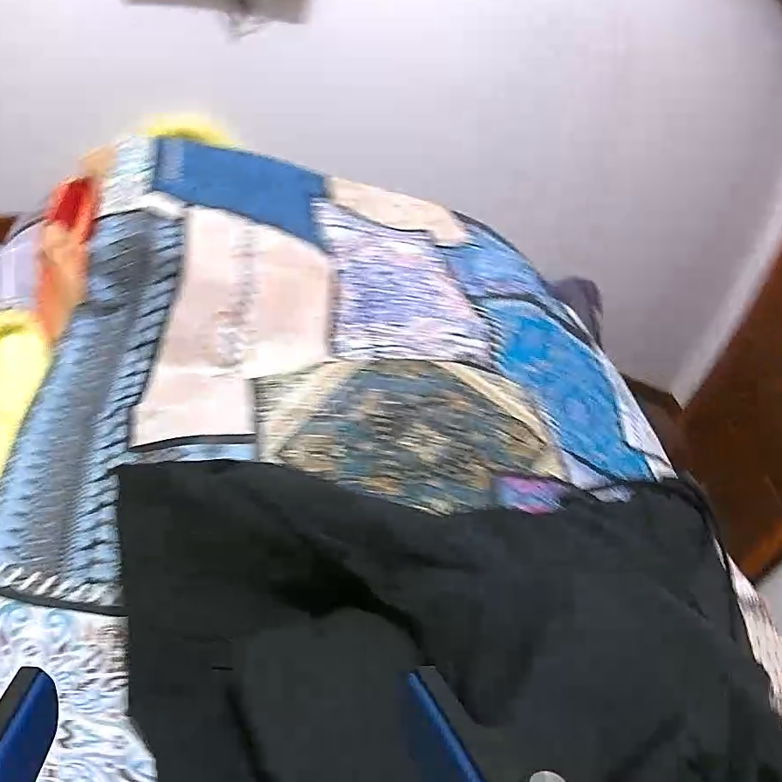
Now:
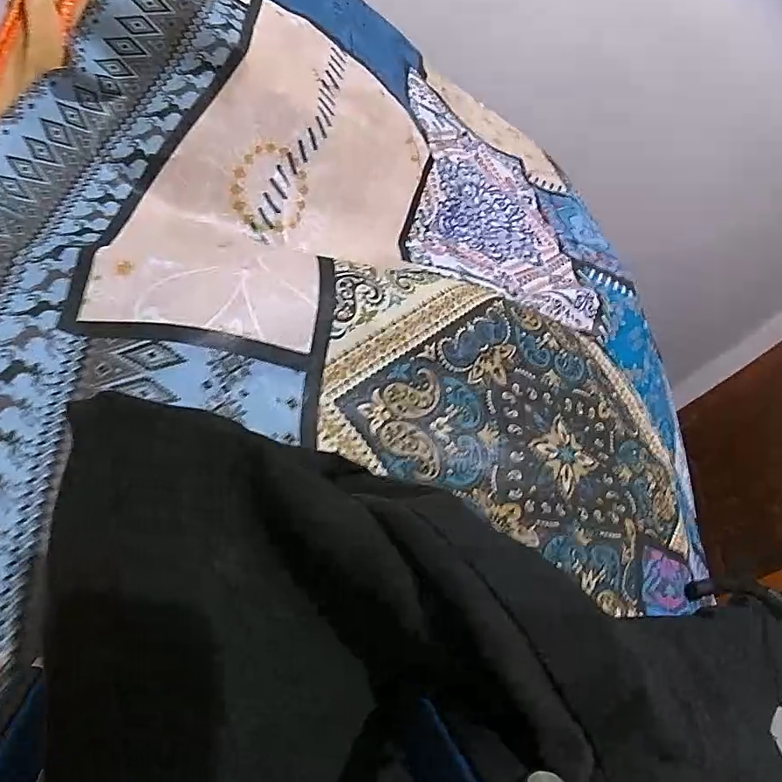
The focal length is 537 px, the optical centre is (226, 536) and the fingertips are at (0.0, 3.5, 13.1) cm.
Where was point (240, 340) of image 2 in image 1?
[216, 436]
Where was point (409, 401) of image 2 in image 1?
[314, 442]
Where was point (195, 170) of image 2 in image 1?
[179, 343]
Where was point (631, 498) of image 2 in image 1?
[482, 452]
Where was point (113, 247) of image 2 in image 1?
[145, 402]
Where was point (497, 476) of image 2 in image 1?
[373, 465]
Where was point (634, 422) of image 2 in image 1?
[495, 404]
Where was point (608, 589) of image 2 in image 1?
[462, 507]
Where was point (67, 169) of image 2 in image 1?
[107, 360]
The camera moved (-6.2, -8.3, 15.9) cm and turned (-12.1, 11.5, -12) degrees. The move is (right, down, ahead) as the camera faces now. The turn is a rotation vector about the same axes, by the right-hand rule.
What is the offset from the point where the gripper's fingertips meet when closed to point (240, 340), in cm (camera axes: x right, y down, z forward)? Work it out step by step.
Same point in image 1: (216, 436)
Lens distortion: small
Corrected for the turn = (216, 436) rotated by (12.1, -11.5, 12) degrees = (138, 297)
Shift in x = 138 − 240 = -102 px
Pixels from centre = 138 − 226 = -88 px
Depth = (focal length × move right − pixels from centre × move ahead) / shift = (537 × (-6.2) − (-88) × 15.9) / (-102) = (-3329.4 − (-1399.2)) / (-102) = -1930.2 / (-102) = 18.9 cm
Right of the camera ≈ 0.5 cm
Down from the camera ≈ -7.2 cm
Offset = (right, down, depth) − fingertips = (0.5, -7.2, 18.9) − (0.0, 3.5, 13.1) = (0.5, -10.7, 5.8) cm
Is that point where the fingertips would close? no
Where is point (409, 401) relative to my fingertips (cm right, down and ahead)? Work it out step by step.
Same point in image 1: (314, 442)
Lens distortion: small
Corrected for the turn = (314, 442) rotated by (12.1, -11.5, 12) degrees = (238, 332)
Shift in x = 238 − 409 = -171 px
Pixels from centre = 238 − 226 = 12 px
Depth = (focal length × move right − pixels from centre × move ahead) / shift = (537 × (-6.2) − 12 × 15.9) / (-171) = (-3329.4 − 190.8) / (-171) = -3520.2 / (-171) = 20.6 cm
Right of the camera ≈ 7.5 cm
Down from the camera ≈ -5.5 cm
Offset = (right, down, depth) − fingertips = (7.5, -5.5, 20.6) − (0.0, 3.5, 13.1) = (7.5, -9.0, 7.5) cm
Is that point where the fingertips would close? no
